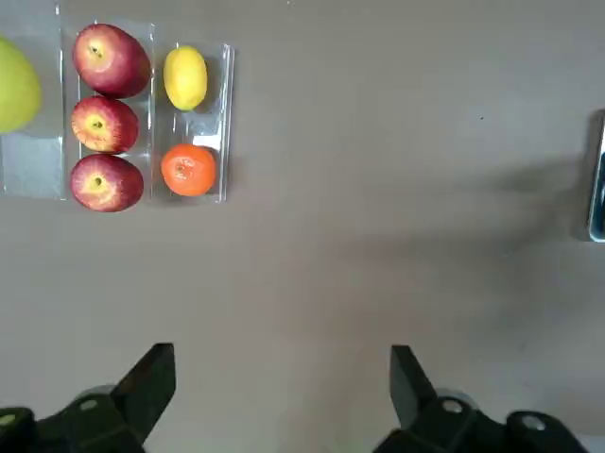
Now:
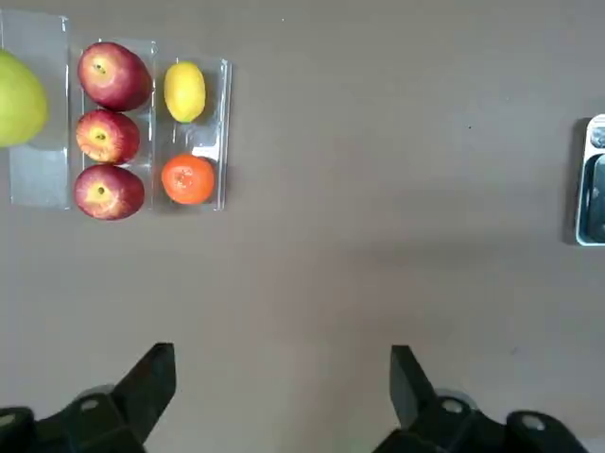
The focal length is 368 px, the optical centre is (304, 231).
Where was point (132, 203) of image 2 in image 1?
[131, 194]
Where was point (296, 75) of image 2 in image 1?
[302, 62]
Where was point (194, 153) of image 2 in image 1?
[195, 142]
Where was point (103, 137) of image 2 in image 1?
[100, 125]
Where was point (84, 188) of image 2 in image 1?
[81, 178]
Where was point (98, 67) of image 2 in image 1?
[94, 50]
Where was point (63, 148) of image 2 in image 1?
[58, 136]
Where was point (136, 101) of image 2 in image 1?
[134, 87]
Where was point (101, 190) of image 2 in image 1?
[98, 180]
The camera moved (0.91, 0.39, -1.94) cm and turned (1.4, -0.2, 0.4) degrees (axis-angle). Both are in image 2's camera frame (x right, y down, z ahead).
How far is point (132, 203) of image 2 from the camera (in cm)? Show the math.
In image 1: (131, 194)
Lens distortion: small
With the camera's turn undone = (131, 194) rotated by (-1.4, 0.2, -0.4) degrees = (133, 204)
Parallax in x = 133 - 132 = 1 px, too small to triangulate
Depth by eye ≈ 49.8 cm
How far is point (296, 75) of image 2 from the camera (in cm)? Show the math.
In image 1: (302, 62)
Lens distortion: small
With the camera's turn undone = (302, 62) rotated by (-1.4, 0.2, -0.4) degrees = (302, 73)
Parallax in x = 302 - 296 = 6 px, too small to triangulate
Depth by eye ≈ 56.9 cm
